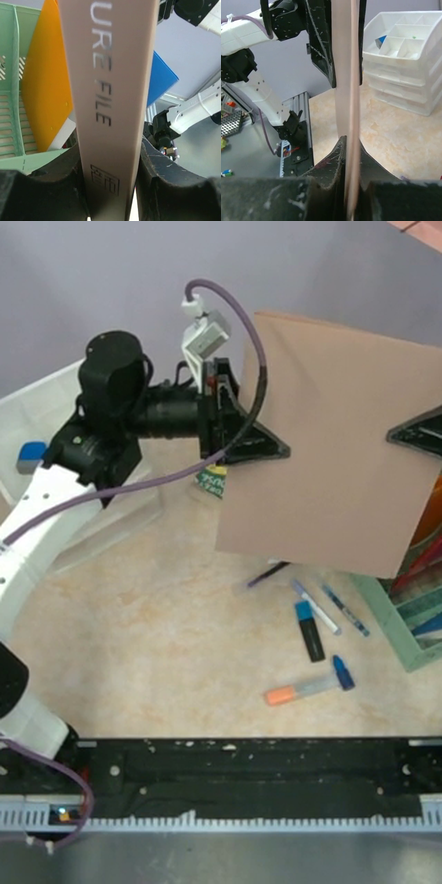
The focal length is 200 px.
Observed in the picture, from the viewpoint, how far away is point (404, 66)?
0.525 m

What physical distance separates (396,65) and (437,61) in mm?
133

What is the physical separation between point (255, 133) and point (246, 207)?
1.003m

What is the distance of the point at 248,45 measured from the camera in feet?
1.506

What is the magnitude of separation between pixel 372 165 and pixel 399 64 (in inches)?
19.71

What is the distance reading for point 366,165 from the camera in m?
0.087

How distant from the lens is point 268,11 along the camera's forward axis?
0.360m

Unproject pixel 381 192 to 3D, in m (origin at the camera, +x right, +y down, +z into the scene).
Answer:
(0.008, 0.013, 0.031)

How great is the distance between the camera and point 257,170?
798mm

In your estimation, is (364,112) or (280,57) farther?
(280,57)

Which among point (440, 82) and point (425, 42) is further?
point (440, 82)

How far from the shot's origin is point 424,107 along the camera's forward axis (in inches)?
23.61

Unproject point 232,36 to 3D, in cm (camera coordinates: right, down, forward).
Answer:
(-20.9, -15.8, 44.9)

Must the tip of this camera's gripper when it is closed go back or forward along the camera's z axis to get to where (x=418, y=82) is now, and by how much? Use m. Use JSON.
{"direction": "forward", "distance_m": 0.390}

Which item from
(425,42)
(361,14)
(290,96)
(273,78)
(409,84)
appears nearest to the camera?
(361,14)

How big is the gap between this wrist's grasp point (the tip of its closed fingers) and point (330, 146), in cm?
57.5

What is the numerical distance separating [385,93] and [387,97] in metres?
0.025

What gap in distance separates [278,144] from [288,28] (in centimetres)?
57.2

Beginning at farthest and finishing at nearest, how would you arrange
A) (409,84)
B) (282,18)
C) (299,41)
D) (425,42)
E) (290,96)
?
(290,96) → (299,41) → (409,84) → (425,42) → (282,18)

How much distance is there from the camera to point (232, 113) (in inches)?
45.13

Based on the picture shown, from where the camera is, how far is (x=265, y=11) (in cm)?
36.1

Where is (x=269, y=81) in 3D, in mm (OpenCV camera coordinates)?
(-284, -136, 966)

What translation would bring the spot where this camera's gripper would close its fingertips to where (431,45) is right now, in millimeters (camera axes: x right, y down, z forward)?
(251, -194, 353)

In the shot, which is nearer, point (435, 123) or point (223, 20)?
point (223, 20)

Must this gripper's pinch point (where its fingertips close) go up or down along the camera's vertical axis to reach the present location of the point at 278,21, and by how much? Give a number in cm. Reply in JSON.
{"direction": "up", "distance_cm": 17.9}

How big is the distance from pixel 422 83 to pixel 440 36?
13.9 cm

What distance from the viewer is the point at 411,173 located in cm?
52.6
